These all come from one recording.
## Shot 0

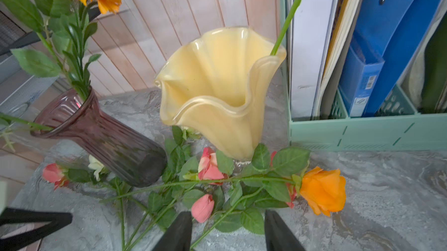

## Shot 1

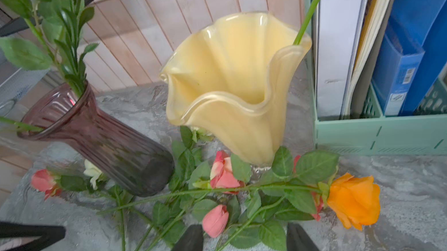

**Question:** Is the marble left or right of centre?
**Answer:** right

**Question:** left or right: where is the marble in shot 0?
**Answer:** right

